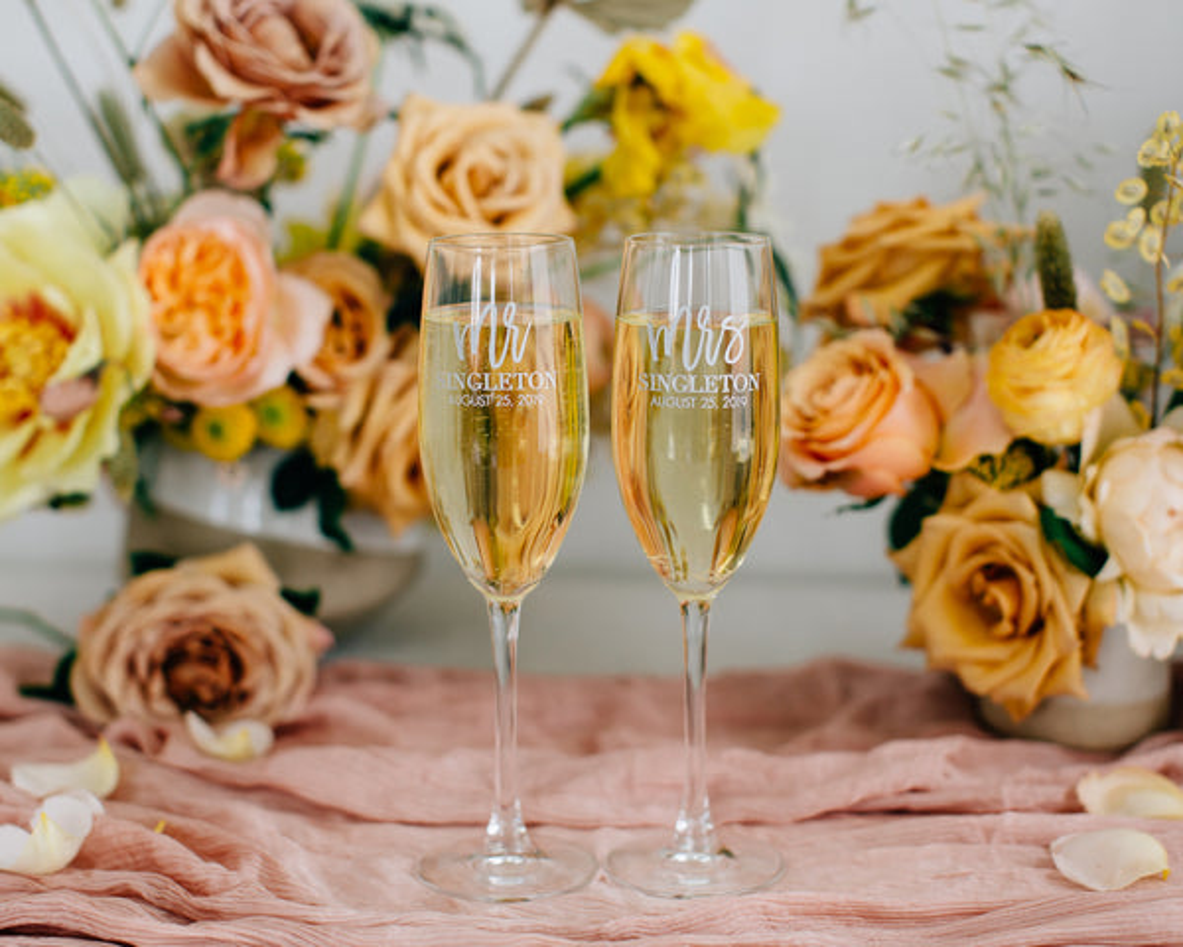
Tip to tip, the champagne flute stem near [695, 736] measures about 0.089 m.
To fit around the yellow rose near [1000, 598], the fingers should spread 0.085 m.
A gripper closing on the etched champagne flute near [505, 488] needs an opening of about 0.051 m.
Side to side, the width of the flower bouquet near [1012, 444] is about 0.210 m.
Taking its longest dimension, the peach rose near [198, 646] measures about 0.101 m.
